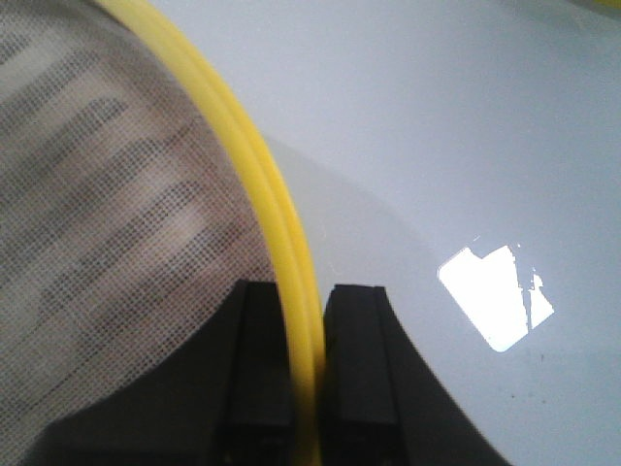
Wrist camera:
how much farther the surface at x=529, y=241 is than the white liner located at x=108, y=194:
3.2 in
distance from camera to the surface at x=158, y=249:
5.7 in
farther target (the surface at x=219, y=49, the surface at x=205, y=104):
the surface at x=219, y=49
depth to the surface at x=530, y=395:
8.9 in
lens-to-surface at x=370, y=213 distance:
9.0 in
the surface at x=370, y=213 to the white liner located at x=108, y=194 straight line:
4.8 in
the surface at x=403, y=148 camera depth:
9.1 in
